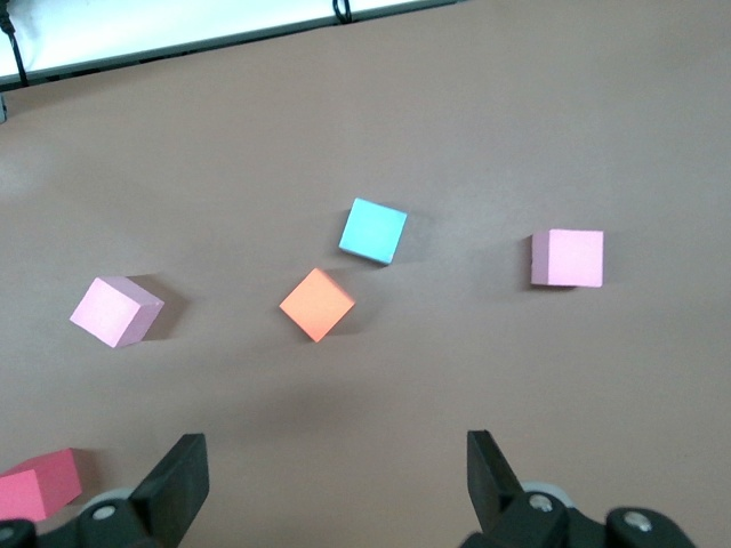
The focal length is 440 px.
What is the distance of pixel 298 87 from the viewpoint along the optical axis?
558 millimetres

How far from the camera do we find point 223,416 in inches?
21.96

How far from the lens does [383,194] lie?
55.4 centimetres

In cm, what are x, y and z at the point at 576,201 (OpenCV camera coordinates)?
(25.8, -9.2, 54.6)

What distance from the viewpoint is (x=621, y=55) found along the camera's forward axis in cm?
54.4

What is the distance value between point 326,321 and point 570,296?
0.303 m

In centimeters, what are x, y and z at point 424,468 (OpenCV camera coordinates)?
(7.0, 24.0, 54.8)

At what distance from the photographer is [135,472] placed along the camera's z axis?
561 millimetres

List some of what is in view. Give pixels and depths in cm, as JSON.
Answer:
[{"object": "orange block", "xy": [318, 304], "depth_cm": 49.3}, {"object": "light blue block", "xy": [374, 230], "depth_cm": 49.6}]

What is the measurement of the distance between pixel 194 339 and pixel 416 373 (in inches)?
11.15

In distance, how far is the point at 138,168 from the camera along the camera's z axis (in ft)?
1.852

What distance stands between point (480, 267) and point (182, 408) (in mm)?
416

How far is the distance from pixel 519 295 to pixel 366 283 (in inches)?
7.49

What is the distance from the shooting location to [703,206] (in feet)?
1.768

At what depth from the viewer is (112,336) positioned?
50.3cm
